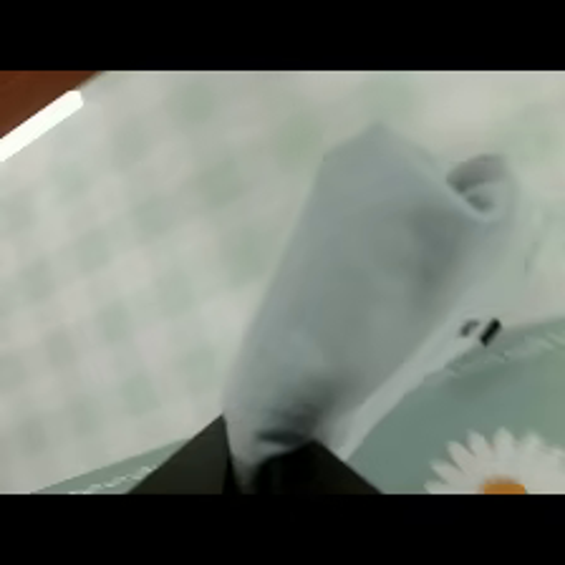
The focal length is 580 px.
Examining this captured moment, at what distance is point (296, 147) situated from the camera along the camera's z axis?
511 mm

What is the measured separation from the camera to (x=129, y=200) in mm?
584

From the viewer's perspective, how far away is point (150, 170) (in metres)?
0.572

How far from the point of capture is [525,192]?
0.440 metres

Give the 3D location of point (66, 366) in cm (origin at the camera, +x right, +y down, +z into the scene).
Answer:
(-19.7, 5.9, 63.8)

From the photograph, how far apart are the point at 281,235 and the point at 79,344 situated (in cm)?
25.9

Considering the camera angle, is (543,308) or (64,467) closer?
(543,308)

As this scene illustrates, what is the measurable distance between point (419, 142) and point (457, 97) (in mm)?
42

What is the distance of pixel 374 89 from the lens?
0.480 m

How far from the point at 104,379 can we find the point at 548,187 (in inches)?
17.78

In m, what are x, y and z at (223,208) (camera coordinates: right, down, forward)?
(-0.021, -0.100, 0.544)

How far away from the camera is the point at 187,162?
555 millimetres

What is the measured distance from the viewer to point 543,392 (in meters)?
0.447

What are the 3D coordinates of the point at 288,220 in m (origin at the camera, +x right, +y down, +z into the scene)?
(0.039, -0.084, 0.519)

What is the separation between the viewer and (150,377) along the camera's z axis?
0.595m

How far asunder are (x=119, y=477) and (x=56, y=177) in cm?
33.0

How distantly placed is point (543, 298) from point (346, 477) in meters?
0.367

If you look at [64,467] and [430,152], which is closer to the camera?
[430,152]

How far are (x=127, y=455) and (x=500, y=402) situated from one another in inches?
14.70

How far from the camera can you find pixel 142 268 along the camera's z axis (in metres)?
0.585
